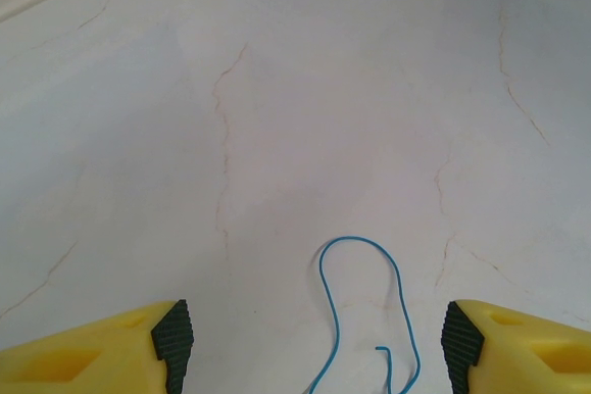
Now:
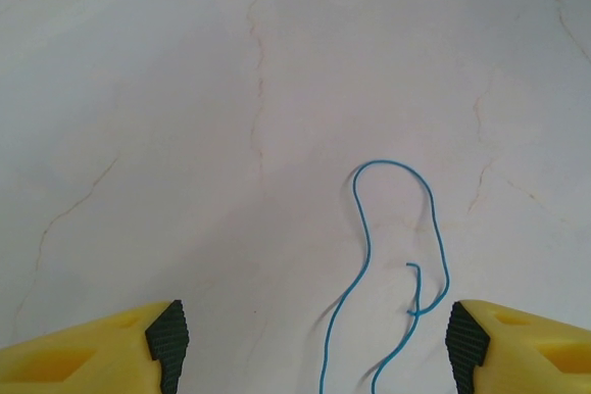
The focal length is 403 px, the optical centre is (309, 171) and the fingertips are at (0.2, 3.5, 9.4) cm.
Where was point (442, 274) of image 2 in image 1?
[412, 356]
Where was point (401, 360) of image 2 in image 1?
out of view
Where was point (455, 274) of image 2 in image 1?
[426, 355]
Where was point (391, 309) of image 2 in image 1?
out of view
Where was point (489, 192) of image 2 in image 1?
[454, 265]
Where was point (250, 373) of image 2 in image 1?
out of view
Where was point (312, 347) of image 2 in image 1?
out of view
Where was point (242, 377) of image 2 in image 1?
out of view
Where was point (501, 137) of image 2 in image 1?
[462, 208]
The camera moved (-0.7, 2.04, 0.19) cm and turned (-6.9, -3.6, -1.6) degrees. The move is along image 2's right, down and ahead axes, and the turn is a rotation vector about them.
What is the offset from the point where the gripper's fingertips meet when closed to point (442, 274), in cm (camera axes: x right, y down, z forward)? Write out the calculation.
Match in image 1: (412, 356)
Lens distortion: small
Without the rotation = (412, 356) rotated by (6.9, 3.6, 1.6) degrees = (430, 306)
Disparity in y = 306 - 274 = 32 px
Pixels from centre = 306 - 171 = 135 px
Depth = (focal length · move down - pixels from centre · move ahead) / disparity = (403 · 2.04 - 135 · 0.19) / 32 = (822.12 - 25.65) / 32 = 796.47 / 32 = 24.9 cm
Right of the camera = (x - centre x) · depth / focal length = (442 - 309) · 24.9 / 403 = 8.2 cm
Down from the camera = (y - centre y) · depth / focal length = (274 - 171) · 24.9 / 403 = 6.4 cm
Offset = (right, down, depth) - fingertips = (8.2, 6.4, 24.9) - (0.2, 3.5, 9.4) = (8.0, 2.9, 15.5) cm
Between the fingers? no
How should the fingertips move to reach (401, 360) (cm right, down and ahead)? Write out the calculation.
Match in image 1: out of view, so can't triangulate
Depth by eye ≈ 23.0 cm
Right of the camera = (x - centre x) · depth / focal length = (401 - 309) · 23.0 / 403 = 5.3 cm
Down from the camera = (y - centre y) · depth / focal length = (360 - 171) · 23.0 / 403 = 10.8 cm
Offset = (right, down, depth) - fingertips = (5.3, 10.8, 23.0) - (0.2, 3.5, 9.4) = (5.1, 7.3, 13.6) cm
Between the fingers? no
